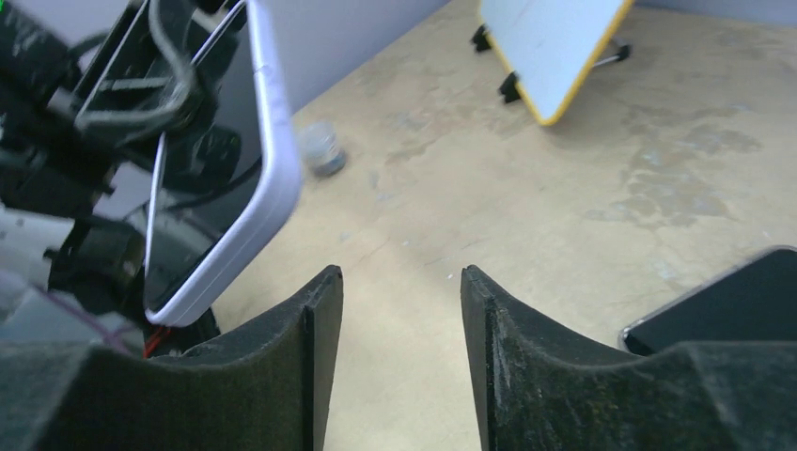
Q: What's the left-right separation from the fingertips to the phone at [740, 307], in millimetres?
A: Just about 241 mm to the right.
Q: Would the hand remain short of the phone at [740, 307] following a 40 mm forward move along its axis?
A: Yes.
